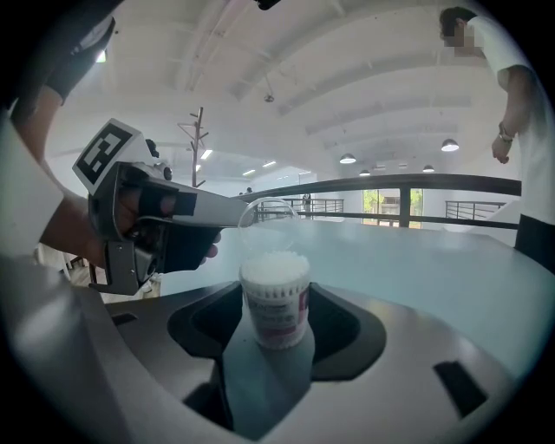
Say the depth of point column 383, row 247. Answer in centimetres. 31 cm
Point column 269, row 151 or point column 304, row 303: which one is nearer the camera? point column 304, row 303
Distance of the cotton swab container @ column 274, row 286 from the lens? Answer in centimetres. 8 cm
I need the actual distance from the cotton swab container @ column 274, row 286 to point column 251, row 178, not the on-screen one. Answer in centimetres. 665 cm
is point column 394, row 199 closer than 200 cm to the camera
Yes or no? no
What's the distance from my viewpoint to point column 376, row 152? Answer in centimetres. 430 cm
